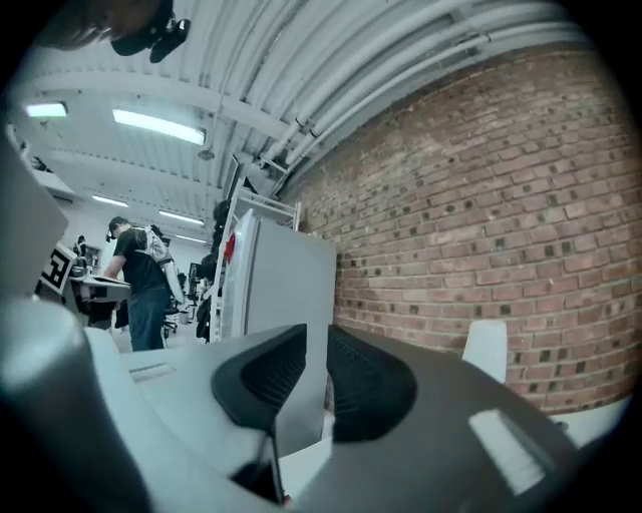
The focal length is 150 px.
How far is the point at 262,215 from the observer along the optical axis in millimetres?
1401

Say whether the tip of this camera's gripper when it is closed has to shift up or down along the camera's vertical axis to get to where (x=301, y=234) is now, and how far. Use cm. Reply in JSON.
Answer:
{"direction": "up", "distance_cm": 14.0}

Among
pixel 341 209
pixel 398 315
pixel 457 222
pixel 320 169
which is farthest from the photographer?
pixel 320 169

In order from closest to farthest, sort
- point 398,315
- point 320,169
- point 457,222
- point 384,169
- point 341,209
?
point 457,222
point 398,315
point 384,169
point 341,209
point 320,169

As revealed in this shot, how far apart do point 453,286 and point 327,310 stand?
61.4 centimetres

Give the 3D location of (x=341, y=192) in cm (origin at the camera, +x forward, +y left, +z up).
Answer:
(108.0, -18.1, 44.0)

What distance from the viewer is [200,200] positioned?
9.416ft

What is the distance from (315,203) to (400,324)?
1.126 m

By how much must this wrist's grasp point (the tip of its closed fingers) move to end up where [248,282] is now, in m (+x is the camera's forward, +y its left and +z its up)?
(0.464, 0.267, -0.067)

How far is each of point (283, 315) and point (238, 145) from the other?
2133 mm

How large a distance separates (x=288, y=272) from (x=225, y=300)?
0.397 m

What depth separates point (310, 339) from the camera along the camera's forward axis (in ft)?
2.341

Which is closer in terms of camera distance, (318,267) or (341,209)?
(318,267)

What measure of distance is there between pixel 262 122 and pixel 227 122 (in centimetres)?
50.6

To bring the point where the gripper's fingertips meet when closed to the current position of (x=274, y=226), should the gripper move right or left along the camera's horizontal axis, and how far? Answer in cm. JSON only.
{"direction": "left", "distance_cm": 18.9}

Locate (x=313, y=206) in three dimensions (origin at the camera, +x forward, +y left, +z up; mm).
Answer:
(1347, 33, 410)

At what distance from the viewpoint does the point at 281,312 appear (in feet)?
2.100

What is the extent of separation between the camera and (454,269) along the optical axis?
46.9 centimetres

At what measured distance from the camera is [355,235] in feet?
2.977

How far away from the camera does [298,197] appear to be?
1629mm

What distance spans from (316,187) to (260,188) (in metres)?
1.054

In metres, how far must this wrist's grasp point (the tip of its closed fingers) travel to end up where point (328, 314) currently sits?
0.769

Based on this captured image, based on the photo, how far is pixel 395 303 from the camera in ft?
2.087

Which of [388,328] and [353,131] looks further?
[353,131]

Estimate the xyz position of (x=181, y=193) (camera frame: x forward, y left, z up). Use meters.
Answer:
(2.537, 2.957, 1.266)

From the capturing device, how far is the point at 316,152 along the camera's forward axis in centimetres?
148.2
